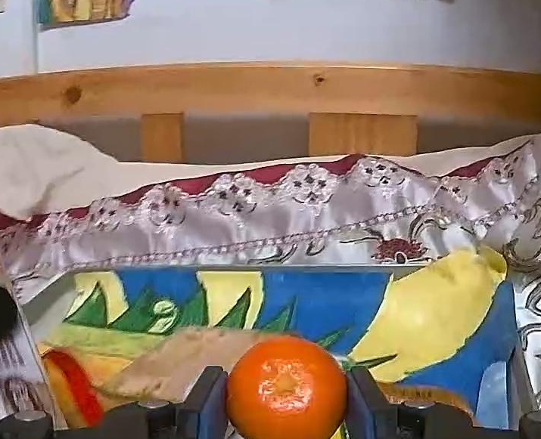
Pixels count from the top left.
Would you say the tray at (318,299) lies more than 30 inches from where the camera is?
Nope.

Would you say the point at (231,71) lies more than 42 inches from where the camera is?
Nope.

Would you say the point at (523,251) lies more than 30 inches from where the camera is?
Nope.

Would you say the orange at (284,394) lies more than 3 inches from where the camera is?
Yep.

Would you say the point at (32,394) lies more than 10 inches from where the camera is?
Nope.

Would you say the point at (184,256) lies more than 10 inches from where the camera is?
Yep.

